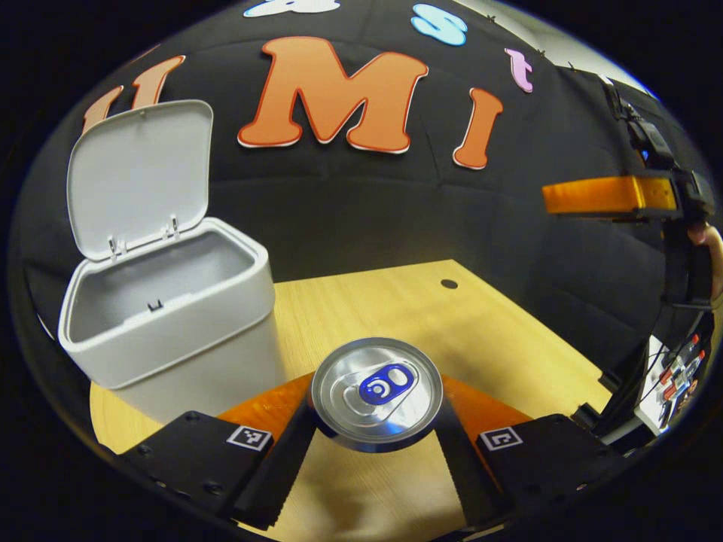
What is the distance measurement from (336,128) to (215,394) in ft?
1.70

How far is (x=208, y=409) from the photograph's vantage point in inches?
6.69

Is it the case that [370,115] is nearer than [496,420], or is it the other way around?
[496,420]

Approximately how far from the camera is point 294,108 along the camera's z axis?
0.34 meters

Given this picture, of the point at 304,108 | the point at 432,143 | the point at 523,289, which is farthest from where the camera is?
the point at 523,289

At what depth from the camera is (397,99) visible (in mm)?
391

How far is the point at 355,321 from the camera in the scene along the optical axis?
534 mm

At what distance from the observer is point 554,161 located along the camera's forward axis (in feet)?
1.66

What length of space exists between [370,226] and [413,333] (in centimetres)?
31.7

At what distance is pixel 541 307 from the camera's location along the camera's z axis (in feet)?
2.91

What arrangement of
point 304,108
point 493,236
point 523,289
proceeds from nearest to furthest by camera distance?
point 304,108 → point 493,236 → point 523,289

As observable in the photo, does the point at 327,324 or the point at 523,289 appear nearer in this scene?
the point at 327,324

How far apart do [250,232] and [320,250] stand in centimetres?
18.4

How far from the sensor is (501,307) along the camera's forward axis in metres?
0.61

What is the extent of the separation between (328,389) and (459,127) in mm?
678

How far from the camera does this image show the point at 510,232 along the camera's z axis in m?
0.72

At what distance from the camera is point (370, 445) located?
8.2cm

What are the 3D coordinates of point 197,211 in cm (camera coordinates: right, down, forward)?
(-22.7, -9.6, 26.9)

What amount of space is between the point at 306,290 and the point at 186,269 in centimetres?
36.1

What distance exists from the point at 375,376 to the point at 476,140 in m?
0.68

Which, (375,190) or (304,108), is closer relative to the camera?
(304,108)

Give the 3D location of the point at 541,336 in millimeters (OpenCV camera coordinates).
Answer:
(489, 197, 499)

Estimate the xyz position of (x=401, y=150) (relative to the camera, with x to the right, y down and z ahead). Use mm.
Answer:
(87, -314, 487)
